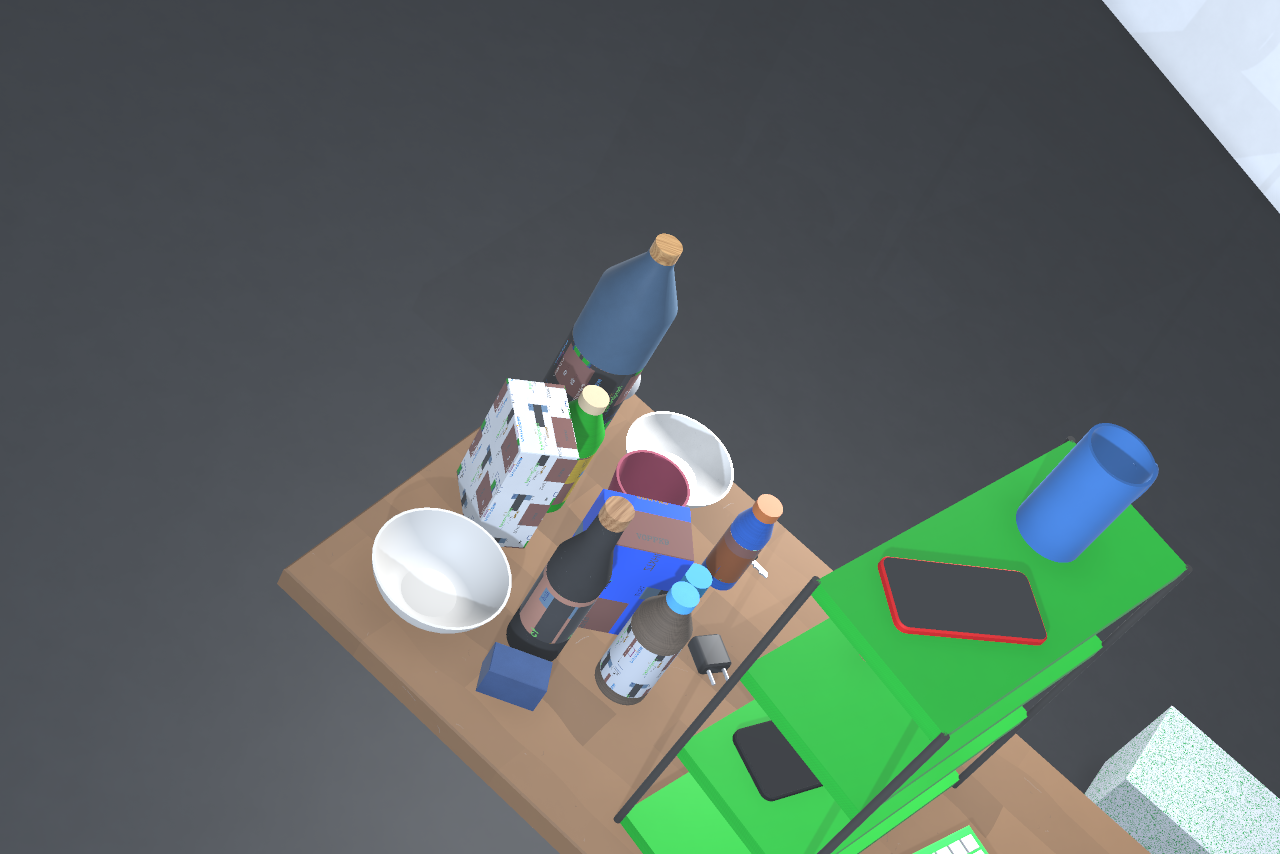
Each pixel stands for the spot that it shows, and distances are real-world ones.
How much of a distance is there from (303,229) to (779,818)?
1.84 m

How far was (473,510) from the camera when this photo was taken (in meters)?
1.90

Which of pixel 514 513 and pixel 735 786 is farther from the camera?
pixel 514 513

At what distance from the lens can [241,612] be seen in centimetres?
266.8

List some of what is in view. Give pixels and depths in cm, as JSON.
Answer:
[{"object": "block", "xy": [514, 676], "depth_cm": 177.4}, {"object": "bowl", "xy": [440, 570], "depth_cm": 186.5}]

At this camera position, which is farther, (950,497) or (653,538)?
(950,497)

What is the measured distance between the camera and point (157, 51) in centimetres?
333.7

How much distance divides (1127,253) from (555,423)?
2696 mm

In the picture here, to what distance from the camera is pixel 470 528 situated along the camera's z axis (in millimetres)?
1864

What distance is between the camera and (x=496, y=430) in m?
1.86

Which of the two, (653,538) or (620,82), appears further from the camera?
(620,82)

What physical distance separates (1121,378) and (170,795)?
7.492 ft

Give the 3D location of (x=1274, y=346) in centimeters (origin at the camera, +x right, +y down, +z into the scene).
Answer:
(146.6, -18.6, 421.5)

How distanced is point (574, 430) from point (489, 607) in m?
0.20

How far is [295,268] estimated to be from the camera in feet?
10.29

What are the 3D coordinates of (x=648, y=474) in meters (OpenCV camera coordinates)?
(0.009, 0.052, 1.983)

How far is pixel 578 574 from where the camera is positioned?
174.1cm

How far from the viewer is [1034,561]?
1.59 meters
